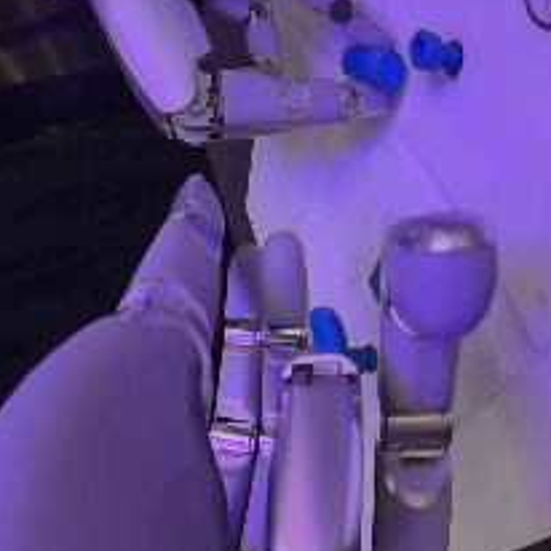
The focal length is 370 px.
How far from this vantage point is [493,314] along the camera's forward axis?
14.8cm

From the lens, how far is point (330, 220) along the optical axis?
272 mm

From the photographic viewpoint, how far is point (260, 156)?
0.403 metres

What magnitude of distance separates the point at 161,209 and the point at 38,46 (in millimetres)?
619

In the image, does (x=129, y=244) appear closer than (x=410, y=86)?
No

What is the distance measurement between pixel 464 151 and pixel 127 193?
91.2 centimetres

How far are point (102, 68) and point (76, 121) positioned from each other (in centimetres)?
18.0

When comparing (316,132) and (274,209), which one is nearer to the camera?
(316,132)

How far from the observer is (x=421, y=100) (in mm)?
173

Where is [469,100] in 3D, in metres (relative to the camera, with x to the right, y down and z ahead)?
(0.083, -0.059, 0.143)

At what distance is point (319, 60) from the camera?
0.262m

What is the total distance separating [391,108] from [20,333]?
0.817 metres

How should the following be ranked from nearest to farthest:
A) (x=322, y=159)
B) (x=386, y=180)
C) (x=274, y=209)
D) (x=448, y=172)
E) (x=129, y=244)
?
(x=448, y=172)
(x=386, y=180)
(x=322, y=159)
(x=274, y=209)
(x=129, y=244)

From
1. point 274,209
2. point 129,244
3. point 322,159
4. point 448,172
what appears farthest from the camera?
point 129,244

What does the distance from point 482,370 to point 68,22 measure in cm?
120.8

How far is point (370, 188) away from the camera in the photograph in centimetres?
22.2

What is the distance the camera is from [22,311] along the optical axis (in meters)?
0.707

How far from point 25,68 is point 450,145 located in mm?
1243

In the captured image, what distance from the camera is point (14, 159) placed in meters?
0.973

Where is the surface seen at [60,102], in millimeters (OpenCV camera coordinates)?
(-665, -485, 1016)

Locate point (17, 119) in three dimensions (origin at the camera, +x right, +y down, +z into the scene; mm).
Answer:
(-823, -465, 987)

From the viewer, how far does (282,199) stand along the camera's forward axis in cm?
35.8

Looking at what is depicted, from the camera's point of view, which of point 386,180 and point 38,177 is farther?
point 38,177
